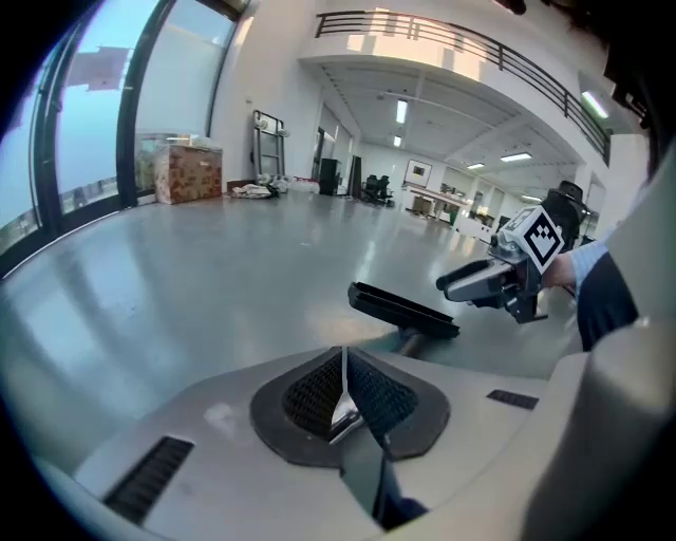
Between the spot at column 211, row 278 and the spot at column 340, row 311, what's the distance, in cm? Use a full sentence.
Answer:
The segment joining the spot at column 211, row 278 and the spot at column 340, row 311 has a length of 32.2cm.
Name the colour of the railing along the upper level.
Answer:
The railing is black.
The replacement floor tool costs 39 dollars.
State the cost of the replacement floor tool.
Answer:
The replacement floor tool costs 39 dollars.
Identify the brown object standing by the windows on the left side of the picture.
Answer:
A cardboard box
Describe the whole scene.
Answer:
A wide-angle view shows a large, bright indoor space with a shiny grey floor, tall glass panels on one side and an upper level above. Various items are gathered along the far walls. In the foreground are parts of a gripper, and a person's arm reaches in from one side with another device.
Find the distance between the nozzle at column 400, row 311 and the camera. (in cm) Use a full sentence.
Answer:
The camera's distance to the nozzle at column 400, row 311 comes out to 25.0cm.
